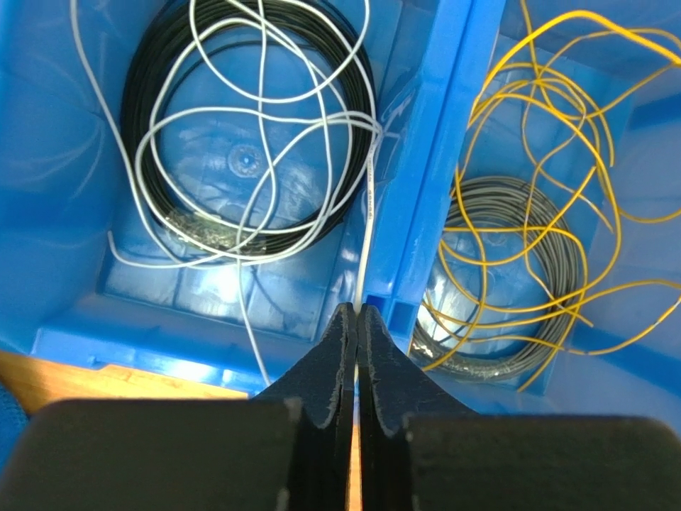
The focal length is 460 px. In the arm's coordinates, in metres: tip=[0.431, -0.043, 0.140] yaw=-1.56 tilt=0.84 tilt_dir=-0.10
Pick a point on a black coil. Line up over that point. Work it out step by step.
Black coil: at (137, 102)
Where the gripper would land: (334, 284)
Offset right in the image ~ -0.104 m
Offset up in the image ~ 0.095 m
Image right, in the arm's axes = (cos(yaw), sin(yaw)) = (cos(-1.56), sin(-1.56)) = (0.011, -1.000)
Image up, in the arm's axes = (-sin(yaw), cos(yaw)) = (1.000, 0.011)
Move = offset right * image right + offset up * image up = -0.104 * (0.011, -1.000) + 0.095 * (1.000, 0.011) = (0.094, 0.105) m
Goal = tip + move = (0.431, -0.043) + (0.094, 0.105) = (0.525, 0.062) m
Length of the move = sqrt(0.094**2 + 0.105**2) = 0.141 m
Lined up already (within 0.02 m)? 0.141 >= 0.02, so no
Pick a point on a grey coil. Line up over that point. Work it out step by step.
Grey coil: at (539, 212)
Where the gripper would land: (334, 284)
Offset right in the image ~ 0.122 m
Offset up in the image ~ 0.043 m
Image right, in the arm's axes = (cos(yaw), sin(yaw)) = (cos(-1.56), sin(-1.56)) = (0.011, -1.000)
Image up, in the arm's axes = (-sin(yaw), cos(yaw)) = (1.000, 0.011)
Move = offset right * image right + offset up * image up = 0.122 * (0.011, -1.000) + 0.043 * (1.000, 0.011) = (0.044, -0.122) m
Goal = tip + move = (0.431, -0.043) + (0.044, -0.122) = (0.475, -0.165) m
Length of the move = sqrt(0.044**2 + (-0.122)**2) = 0.130 m
Lined up already (within 0.02 m)? 0.130 >= 0.02, so no
